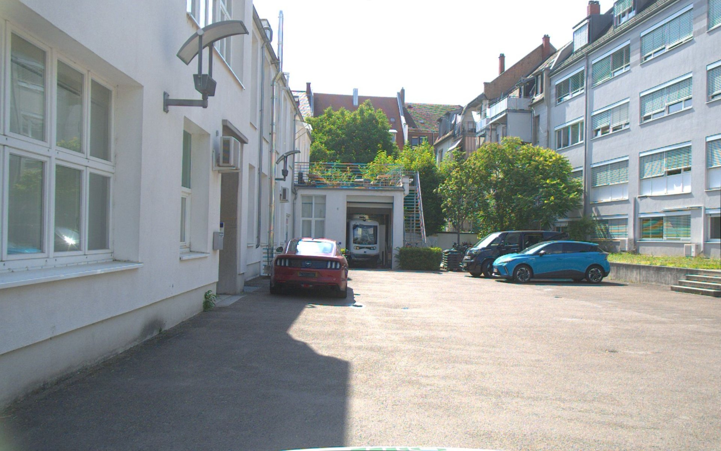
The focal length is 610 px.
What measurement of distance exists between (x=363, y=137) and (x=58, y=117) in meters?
55.5

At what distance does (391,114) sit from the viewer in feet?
257

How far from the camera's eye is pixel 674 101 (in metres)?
29.5

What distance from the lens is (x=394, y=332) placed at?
9.70 m

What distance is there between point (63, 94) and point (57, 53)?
2.86 feet

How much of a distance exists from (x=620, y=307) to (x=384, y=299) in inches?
219

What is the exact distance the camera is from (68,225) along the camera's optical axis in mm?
6928

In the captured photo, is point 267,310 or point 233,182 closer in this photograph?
point 267,310

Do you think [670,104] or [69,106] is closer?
[69,106]

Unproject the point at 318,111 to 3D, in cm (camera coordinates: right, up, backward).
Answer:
(-608, 1331, -7707)

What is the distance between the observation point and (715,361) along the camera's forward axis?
7967mm

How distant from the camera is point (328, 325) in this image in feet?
33.7

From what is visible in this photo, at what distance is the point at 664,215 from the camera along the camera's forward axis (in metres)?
30.2

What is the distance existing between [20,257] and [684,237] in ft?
96.9

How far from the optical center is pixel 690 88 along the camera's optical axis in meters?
28.5

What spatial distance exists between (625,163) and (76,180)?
106ft

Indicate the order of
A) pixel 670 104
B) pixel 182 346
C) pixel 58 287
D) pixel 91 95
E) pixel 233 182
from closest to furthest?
pixel 58 287 → pixel 91 95 → pixel 182 346 → pixel 233 182 → pixel 670 104

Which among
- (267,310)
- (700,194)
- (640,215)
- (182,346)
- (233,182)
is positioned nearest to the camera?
(182,346)

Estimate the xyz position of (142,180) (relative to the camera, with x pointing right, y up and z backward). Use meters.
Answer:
(-2.81, 0.49, -7.58)

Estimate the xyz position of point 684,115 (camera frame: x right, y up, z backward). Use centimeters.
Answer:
(1506, 476, -2866)

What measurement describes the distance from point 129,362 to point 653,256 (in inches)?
991

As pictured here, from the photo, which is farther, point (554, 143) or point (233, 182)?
point (554, 143)

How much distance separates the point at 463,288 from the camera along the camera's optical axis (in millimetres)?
18640
